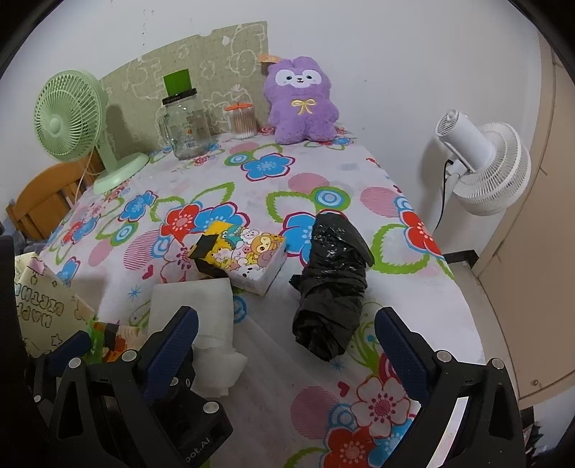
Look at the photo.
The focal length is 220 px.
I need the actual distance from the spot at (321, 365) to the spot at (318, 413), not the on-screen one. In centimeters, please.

Close to 3.4 centimetres.

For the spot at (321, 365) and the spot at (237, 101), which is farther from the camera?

Probably the spot at (237, 101).

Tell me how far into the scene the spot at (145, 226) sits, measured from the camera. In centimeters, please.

Depth: 25.5 centimetres.

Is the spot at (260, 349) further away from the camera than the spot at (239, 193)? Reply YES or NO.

NO.

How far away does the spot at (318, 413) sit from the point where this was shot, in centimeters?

Roughly 10.8 centimetres.

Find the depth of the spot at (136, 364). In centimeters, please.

Approximately 6.0 centimetres.

